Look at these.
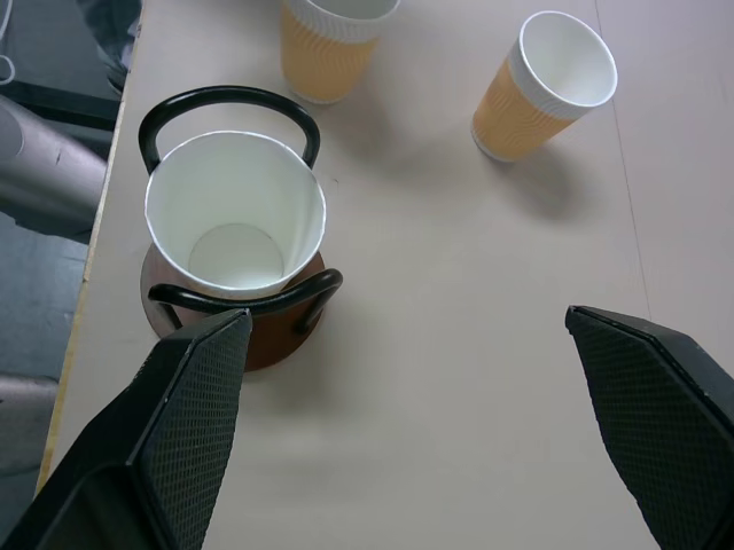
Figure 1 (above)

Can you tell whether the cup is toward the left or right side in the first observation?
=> Right
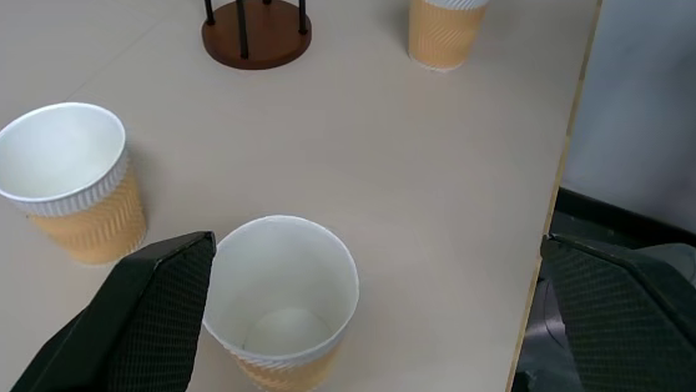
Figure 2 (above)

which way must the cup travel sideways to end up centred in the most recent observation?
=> Right
